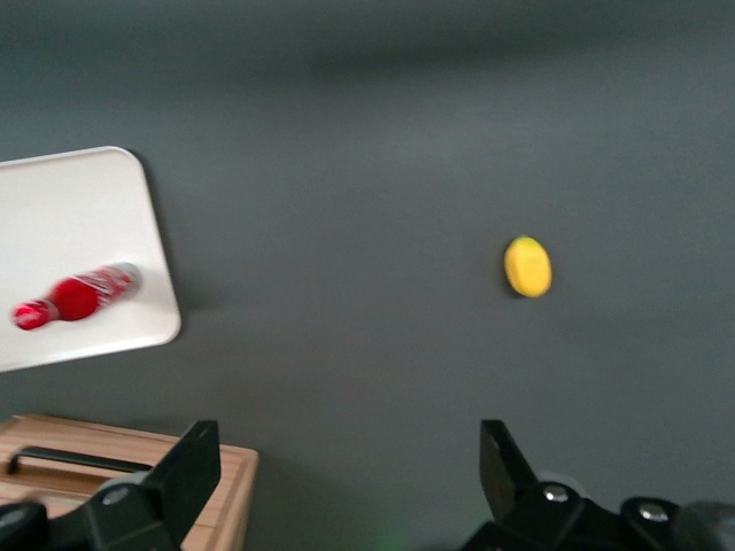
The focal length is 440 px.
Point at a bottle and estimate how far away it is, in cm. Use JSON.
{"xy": [75, 297], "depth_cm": 45.0}
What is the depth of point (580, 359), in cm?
66.0
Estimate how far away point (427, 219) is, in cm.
60.8
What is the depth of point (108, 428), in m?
0.603
